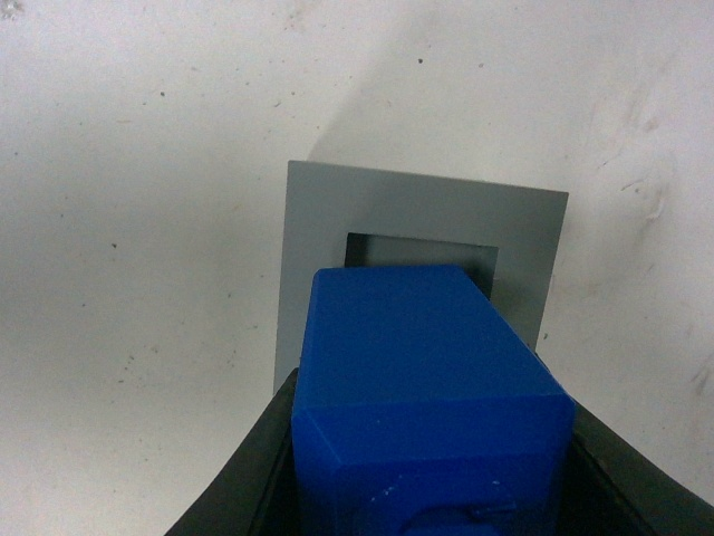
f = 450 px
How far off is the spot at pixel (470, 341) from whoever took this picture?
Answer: 3.4 inches
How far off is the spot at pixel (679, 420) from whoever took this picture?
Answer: 10.3 inches
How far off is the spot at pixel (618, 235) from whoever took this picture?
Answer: 9.0 inches
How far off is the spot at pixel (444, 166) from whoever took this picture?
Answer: 8.4 inches
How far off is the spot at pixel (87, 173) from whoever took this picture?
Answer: 8.0 inches
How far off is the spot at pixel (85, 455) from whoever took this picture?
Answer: 9.2 inches
